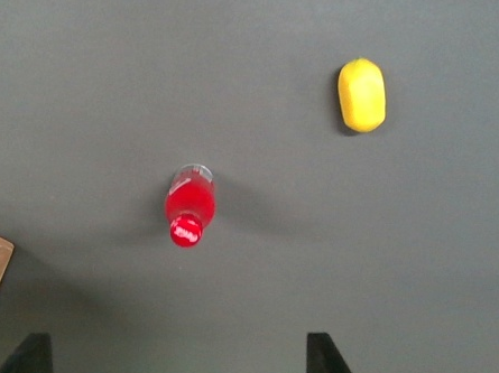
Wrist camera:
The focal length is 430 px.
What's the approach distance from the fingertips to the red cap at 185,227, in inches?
roughly 8.5 inches

